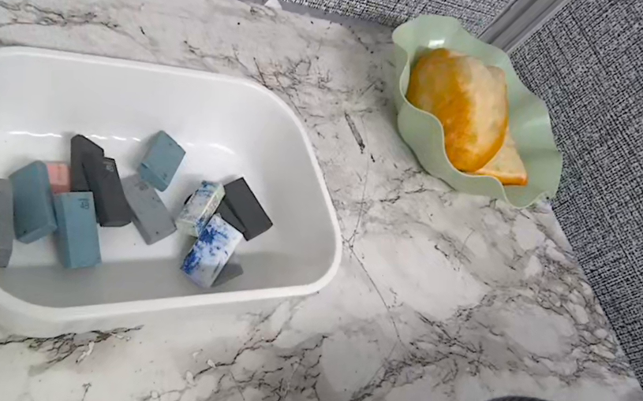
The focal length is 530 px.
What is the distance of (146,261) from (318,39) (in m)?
0.335

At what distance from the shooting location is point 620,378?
24.08 inches

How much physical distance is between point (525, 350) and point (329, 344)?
0.228 metres

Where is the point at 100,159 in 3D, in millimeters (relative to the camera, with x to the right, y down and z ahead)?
(-145, -25, 330)

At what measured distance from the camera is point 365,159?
1.752 feet

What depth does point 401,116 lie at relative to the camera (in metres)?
0.553

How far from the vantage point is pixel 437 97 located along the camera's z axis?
0.559 m

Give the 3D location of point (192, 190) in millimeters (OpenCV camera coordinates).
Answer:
(-98, -7, 389)

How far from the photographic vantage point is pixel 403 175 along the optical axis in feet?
1.827

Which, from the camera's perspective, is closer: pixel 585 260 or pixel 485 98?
pixel 485 98

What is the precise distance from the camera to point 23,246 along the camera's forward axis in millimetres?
291

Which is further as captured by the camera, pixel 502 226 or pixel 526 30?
pixel 526 30

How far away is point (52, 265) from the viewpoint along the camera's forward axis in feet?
0.975

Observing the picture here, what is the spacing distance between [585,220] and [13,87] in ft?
2.254

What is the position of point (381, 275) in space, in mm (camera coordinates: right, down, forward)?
(47, 62, 470)

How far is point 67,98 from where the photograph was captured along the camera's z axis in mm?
326

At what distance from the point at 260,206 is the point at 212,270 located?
0.257 ft

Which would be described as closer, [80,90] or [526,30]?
[80,90]

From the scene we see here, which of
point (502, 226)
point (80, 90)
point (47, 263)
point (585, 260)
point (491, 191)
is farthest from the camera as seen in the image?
point (585, 260)

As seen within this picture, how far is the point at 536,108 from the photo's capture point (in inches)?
25.95

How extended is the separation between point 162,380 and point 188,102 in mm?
184

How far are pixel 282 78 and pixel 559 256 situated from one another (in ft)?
1.207

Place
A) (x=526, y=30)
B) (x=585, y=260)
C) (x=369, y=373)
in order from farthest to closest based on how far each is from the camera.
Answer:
(x=526, y=30)
(x=585, y=260)
(x=369, y=373)
